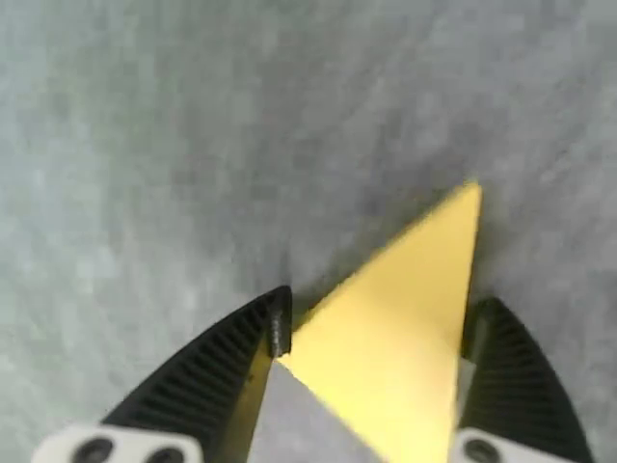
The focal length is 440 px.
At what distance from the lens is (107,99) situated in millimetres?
105

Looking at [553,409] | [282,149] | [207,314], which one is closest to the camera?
[553,409]

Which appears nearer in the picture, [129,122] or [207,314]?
[129,122]

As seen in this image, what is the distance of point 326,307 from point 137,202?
0.057 meters

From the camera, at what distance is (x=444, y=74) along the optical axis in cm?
9.3

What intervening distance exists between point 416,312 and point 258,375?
41 millimetres

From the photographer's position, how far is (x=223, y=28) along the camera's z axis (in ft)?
0.313

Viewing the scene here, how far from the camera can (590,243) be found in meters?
0.104

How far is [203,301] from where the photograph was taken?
0.126 meters

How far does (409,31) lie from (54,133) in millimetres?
88

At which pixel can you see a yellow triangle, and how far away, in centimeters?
[405, 309], 10.9 centimeters

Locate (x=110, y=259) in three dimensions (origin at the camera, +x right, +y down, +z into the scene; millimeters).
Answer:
(-55, 9, 124)

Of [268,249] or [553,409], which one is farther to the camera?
[268,249]

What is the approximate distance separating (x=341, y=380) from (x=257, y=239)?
0.152 ft

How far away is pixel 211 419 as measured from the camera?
0.267 feet

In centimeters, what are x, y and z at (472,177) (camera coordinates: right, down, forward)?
(3.9, -1.1, 10.1)

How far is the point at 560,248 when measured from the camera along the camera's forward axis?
0.105 meters

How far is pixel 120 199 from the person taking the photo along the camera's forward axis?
11.6 centimetres
